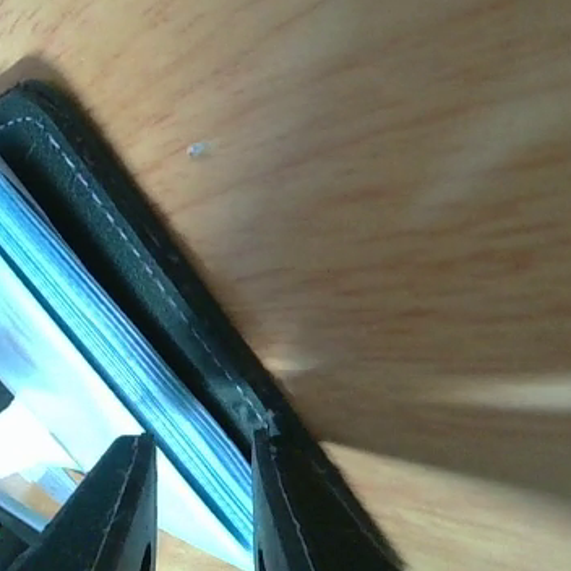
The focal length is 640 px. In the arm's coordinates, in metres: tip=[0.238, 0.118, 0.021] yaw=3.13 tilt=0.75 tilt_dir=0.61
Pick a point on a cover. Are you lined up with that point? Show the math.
Cover: at (91, 200)
Spot straight below the gripper: (225, 440)
Gap right in the image: about -0.023 m
Gap up in the image: about 0.036 m
Image right, in the arm's axes = (cos(yaw), sin(yaw)) = (cos(3.13), sin(3.13)) = (-1.000, 0.012)
Image up, in the arm's axes = (-sin(yaw), cos(yaw)) = (-0.012, -1.000)
Move = gap right * image right + gap up * image up = -0.023 * (-1.000, 0.012) + 0.036 * (-0.012, -1.000) = (0.023, -0.036) m
New position = tip + move = (0.238, 0.118) + (0.023, -0.036) = (0.261, 0.082) m
Distance to move = sqrt(0.023^2 + (-0.036)^2) = 0.043 m
Lined up (within 0.02 m)? 0.043 >= 0.02, so no
